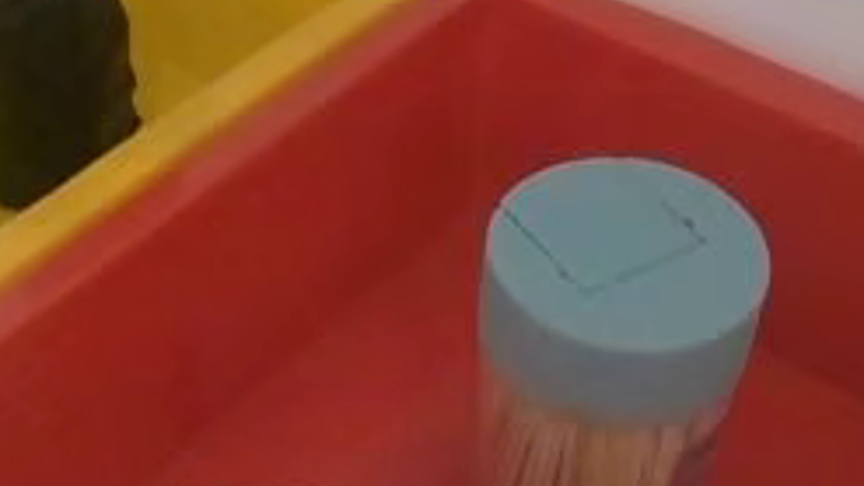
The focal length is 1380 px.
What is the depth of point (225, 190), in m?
0.283
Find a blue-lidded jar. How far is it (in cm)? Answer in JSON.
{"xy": [624, 274], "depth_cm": 23.8}
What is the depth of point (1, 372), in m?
0.255
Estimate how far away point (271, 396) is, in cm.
32.4
